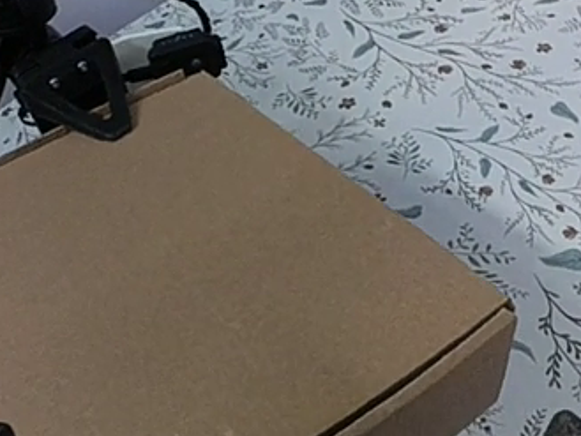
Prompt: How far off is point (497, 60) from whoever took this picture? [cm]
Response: About 56.3 centimeters.

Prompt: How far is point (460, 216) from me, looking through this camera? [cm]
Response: The depth is 45.8 centimeters.

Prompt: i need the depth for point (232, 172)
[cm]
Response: It's 29.0 centimeters away.

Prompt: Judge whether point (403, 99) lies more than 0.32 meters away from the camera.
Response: Yes

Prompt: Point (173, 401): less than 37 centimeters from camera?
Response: Yes

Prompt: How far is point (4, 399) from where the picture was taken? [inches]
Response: 8.1 inches from the camera.

